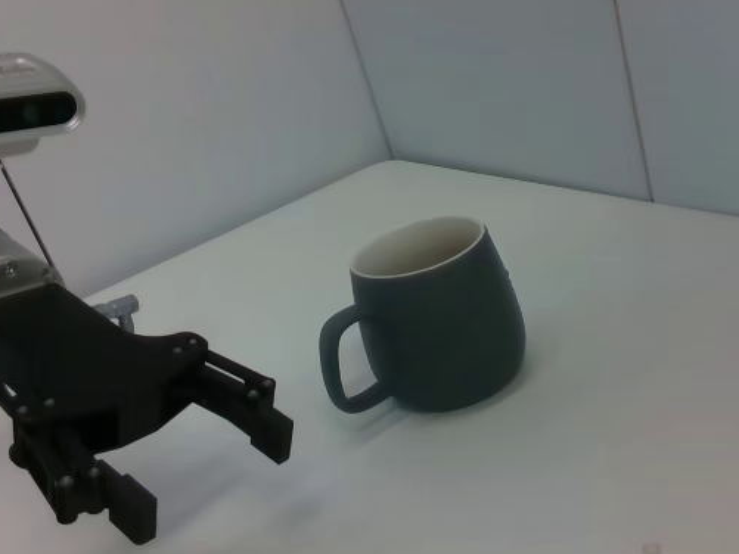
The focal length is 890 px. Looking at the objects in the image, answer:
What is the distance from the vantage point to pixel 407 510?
43.4cm

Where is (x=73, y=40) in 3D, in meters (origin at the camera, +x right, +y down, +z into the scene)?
(-0.271, -0.217, 0.832)

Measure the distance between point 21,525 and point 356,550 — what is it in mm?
227

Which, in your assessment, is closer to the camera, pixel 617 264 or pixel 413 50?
pixel 617 264

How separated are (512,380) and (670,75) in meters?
0.25

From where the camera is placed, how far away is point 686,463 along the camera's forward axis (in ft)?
1.33

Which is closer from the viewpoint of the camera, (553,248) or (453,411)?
(453,411)

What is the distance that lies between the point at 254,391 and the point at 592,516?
160mm

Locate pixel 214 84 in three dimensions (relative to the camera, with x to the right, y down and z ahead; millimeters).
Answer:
(-156, -194, 905)

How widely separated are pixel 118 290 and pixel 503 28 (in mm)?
435

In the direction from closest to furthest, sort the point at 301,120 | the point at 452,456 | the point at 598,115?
1. the point at 452,456
2. the point at 598,115
3. the point at 301,120

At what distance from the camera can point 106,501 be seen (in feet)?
1.17

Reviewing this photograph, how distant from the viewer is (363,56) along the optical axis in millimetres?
957

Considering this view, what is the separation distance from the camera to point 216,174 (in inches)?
36.55

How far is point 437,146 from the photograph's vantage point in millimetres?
910

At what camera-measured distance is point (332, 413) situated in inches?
21.19

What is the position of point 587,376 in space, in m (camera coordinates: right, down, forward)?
(0.121, 0.055, 0.491)

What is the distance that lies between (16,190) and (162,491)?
1.415 ft

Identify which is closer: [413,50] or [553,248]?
[553,248]

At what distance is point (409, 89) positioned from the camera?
35.67 inches

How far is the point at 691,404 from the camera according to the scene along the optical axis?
17.40 inches

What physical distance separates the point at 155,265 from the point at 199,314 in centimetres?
18.6

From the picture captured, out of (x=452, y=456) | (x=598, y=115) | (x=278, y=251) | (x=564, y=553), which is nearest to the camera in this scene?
(x=564, y=553)
